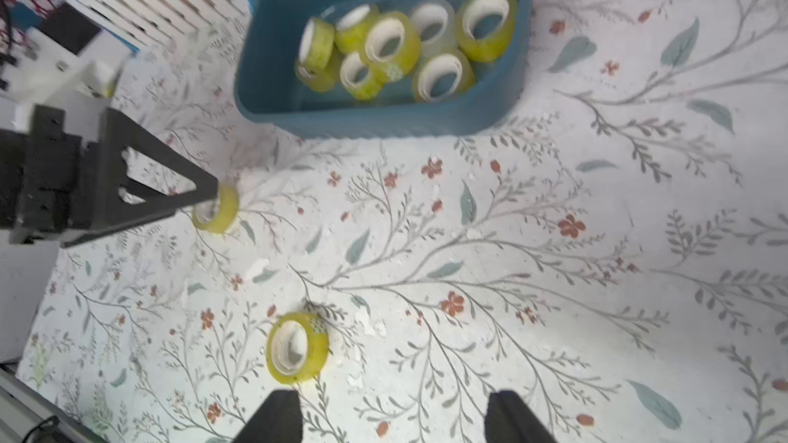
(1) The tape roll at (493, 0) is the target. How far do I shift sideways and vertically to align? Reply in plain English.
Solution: Depth aside, aligning with the tape roll at (493, 0) needs a move of 7.5 cm right and 9.0 cm up.
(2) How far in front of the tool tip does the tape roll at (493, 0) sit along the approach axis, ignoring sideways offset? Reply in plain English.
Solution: Projected onto the approach axis, the distance from the fingertips to the tape roll at (493, 0) comes to 25.3 cm.
